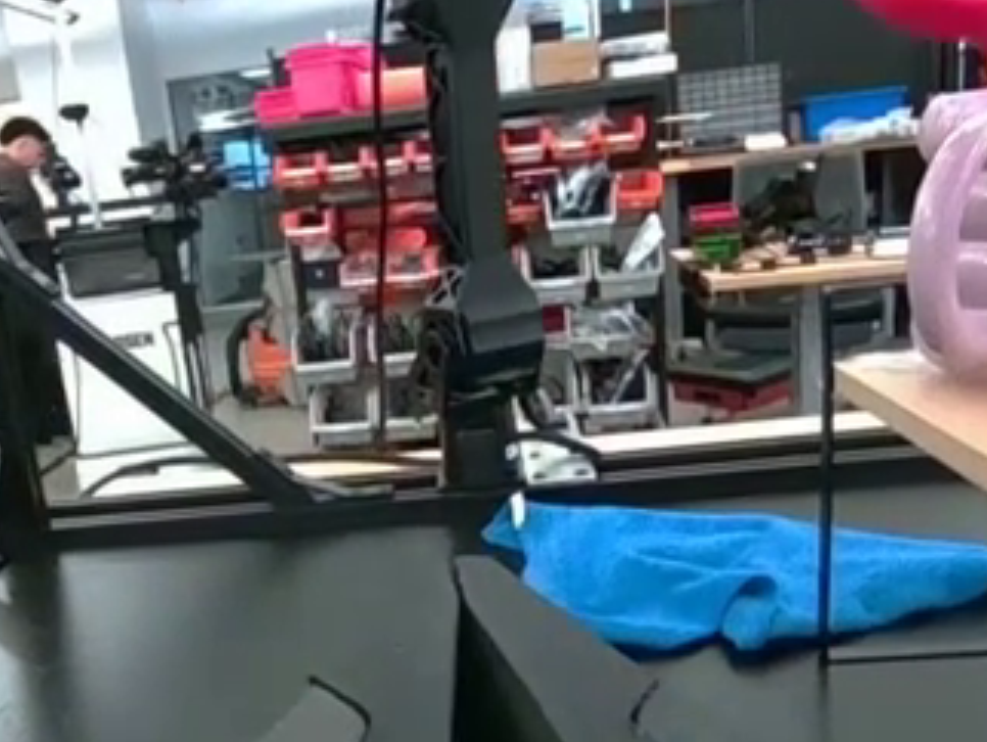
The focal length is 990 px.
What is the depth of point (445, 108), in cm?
66.5
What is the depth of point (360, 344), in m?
2.595
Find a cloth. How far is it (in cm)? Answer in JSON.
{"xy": [669, 577], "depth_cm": 56.0}
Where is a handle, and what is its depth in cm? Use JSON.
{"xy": [964, 157], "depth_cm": 32.3}
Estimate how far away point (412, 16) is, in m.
0.644
